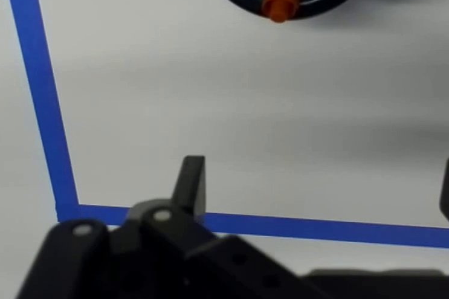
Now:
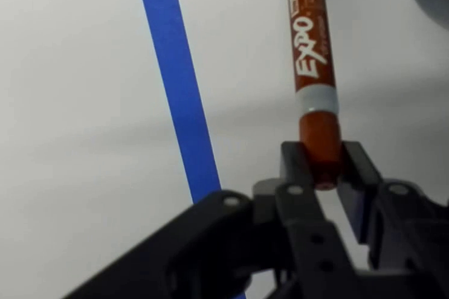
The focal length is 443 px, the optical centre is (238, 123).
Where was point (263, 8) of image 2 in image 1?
out of view
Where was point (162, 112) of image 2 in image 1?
[3, 1]
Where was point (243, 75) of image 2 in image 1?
out of view
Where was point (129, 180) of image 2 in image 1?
out of view
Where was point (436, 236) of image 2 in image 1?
on the gripper
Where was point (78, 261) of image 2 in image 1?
out of view
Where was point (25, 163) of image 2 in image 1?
out of view
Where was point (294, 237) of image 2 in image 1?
on the gripper
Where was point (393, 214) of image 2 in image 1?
on the gripper
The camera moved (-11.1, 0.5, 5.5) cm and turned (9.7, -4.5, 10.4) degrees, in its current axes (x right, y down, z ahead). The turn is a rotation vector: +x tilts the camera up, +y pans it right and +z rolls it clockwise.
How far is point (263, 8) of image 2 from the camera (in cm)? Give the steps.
Match in image 1: out of view, so can't triangulate
Depth: about 28.4 cm
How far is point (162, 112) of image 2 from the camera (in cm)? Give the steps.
Match in image 1: (3, 1)
Lens distortion: small
Corrected for the turn = (3, 1) rotated by (-9.7, 4.5, -10.4) degrees = (40, 120)
Shift in x = 40 - 162 = -122 px
Pixels from centre = 40 - 238 = -198 px
Depth = (focal length * move right - pixels from centre * move ahead) / shift = (443 * (-11.1) - (-198) * 5.5) / (-122) = (-4917.3 - (-1089)) / (-122) = -3828.3 / (-122) = 31.4 cm
